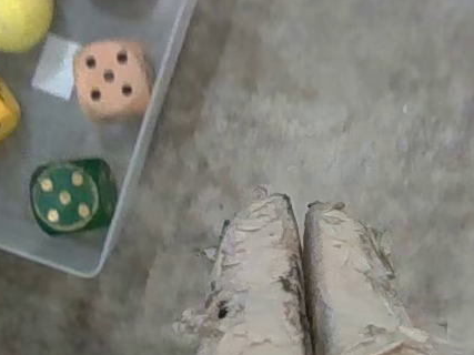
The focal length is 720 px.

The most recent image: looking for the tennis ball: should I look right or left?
Left

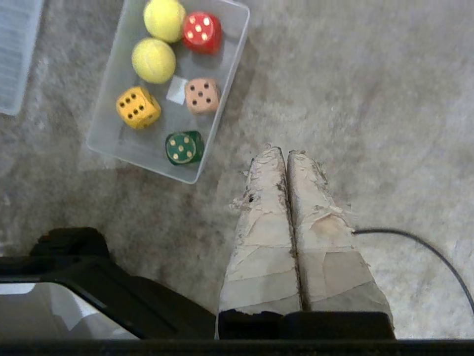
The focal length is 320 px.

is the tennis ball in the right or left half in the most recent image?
Left

